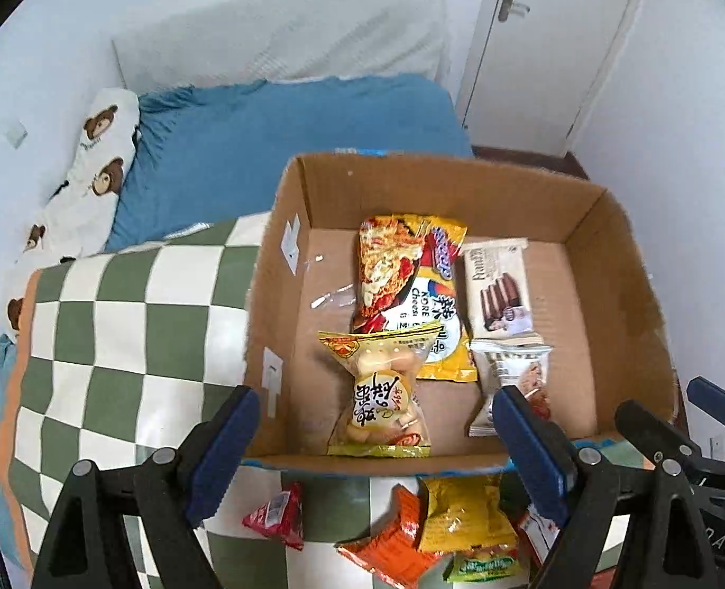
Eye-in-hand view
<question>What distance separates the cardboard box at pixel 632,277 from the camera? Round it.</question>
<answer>24 cm</answer>
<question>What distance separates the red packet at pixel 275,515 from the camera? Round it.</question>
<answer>22 cm</answer>
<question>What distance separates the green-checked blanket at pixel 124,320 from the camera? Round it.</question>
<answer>28 cm</answer>
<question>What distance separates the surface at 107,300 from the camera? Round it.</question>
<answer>28 cm</answer>
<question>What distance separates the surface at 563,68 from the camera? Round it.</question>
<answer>122 cm</answer>
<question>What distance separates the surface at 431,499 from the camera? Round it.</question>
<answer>22 cm</answer>
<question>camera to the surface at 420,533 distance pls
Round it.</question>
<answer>20 cm</answer>
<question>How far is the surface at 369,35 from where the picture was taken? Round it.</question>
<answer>108 cm</answer>
